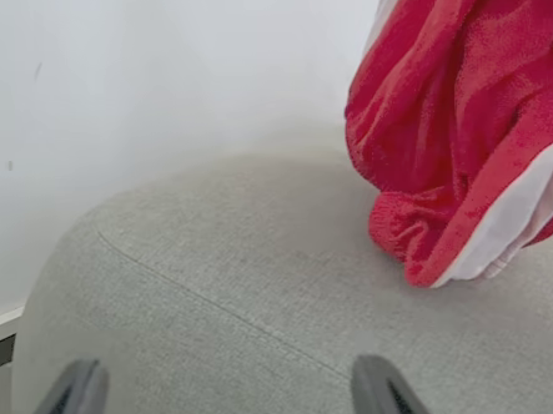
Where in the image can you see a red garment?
(502, 76)
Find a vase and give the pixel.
This photo doesn't show any vase.
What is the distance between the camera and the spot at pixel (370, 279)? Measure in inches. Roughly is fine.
The spot at pixel (370, 279) is at a depth of 15 in.
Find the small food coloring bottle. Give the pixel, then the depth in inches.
The camera can't see the small food coloring bottle from here.
